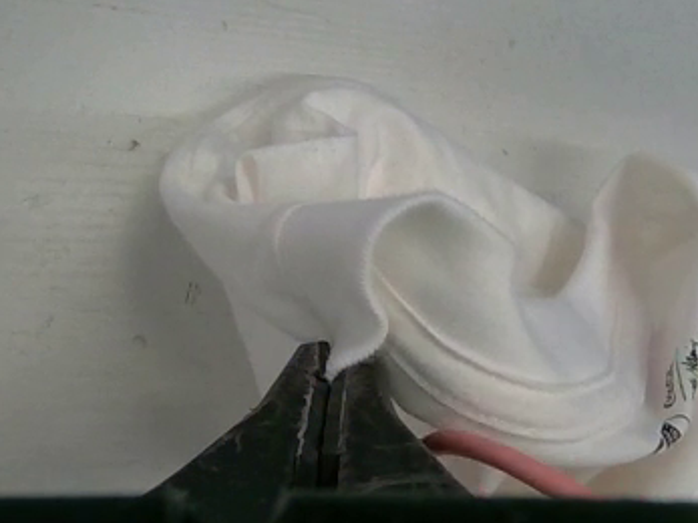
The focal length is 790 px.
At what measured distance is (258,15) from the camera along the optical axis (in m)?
0.24

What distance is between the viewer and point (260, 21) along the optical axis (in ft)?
0.80

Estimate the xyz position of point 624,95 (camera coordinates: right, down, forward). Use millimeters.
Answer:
(101, -61, 287)

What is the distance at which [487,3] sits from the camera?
0.27 m

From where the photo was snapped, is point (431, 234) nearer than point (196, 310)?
Yes

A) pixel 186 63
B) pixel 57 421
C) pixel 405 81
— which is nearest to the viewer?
pixel 57 421

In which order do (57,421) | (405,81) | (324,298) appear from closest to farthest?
1. (324,298)
2. (57,421)
3. (405,81)

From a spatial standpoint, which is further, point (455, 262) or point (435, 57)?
point (435, 57)

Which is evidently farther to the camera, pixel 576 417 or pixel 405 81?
pixel 405 81

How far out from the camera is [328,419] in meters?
0.11

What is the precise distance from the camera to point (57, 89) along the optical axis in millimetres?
222

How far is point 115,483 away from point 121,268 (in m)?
0.06

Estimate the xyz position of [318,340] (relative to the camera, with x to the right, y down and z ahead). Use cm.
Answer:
(-0.6, 1.5, 14.8)

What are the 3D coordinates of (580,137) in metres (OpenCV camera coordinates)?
(0.082, -0.044, 0.279)

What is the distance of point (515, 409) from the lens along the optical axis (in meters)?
0.15

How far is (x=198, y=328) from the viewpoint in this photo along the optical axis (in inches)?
9.00

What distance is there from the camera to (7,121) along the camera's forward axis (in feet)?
0.71

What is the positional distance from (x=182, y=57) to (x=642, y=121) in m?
0.17

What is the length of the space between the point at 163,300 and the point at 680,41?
0.22 meters

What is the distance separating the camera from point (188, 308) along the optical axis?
0.23 metres

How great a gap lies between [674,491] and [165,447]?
0.14 meters

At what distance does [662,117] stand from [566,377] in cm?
17.2

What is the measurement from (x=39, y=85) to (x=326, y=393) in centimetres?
14.8
